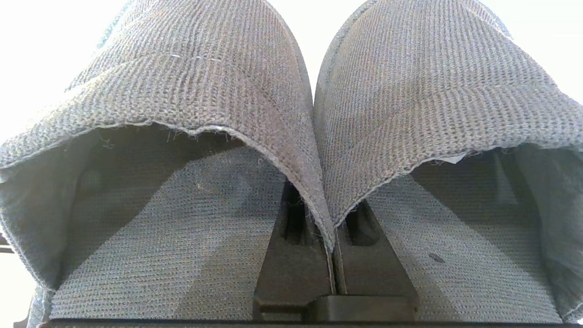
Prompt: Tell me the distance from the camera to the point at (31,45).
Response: Maybe 49.3 centimetres.

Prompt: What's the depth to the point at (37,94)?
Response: Depth: 51.2 centimetres.

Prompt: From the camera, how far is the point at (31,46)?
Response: It's 49.4 centimetres away.

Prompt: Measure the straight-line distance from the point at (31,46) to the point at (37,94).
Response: Somewhere around 7.9 centimetres.

